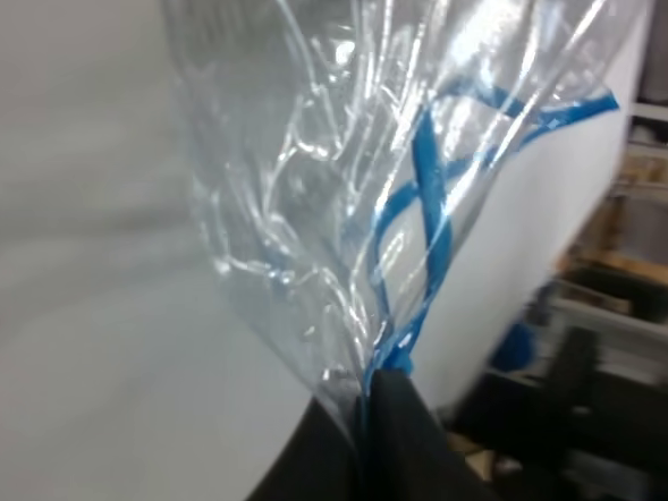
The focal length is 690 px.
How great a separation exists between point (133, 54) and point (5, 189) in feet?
0.14

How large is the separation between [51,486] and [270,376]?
0.09 m

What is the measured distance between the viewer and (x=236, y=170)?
0.20 metres

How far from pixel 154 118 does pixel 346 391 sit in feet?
0.30

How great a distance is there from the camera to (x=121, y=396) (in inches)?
7.13

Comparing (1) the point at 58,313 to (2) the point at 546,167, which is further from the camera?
(2) the point at 546,167

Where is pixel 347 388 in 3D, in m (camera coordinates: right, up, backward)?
(0.002, -0.022, -0.111)

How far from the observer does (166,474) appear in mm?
208

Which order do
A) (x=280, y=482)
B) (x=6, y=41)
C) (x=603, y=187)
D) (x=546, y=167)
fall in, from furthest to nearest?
(x=603, y=187), (x=546, y=167), (x=6, y=41), (x=280, y=482)

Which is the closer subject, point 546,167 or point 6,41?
point 6,41

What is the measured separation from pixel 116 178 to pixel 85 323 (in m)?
0.04

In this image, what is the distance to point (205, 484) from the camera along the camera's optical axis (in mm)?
228

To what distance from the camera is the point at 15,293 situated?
0.482 feet

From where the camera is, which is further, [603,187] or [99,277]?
[603,187]

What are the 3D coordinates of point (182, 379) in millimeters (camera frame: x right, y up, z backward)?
(-44, -37, -200)

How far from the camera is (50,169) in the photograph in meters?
0.15

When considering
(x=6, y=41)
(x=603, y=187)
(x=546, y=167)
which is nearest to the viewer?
(x=6, y=41)

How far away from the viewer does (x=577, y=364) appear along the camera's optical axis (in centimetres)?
61.6

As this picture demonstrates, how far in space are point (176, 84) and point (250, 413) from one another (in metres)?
0.12

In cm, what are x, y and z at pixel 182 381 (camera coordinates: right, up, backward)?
(-4.4, -3.8, -20.0)

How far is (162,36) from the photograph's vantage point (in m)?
0.17

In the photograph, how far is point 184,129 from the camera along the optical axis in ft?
0.58

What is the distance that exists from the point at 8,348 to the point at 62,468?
0.04 metres
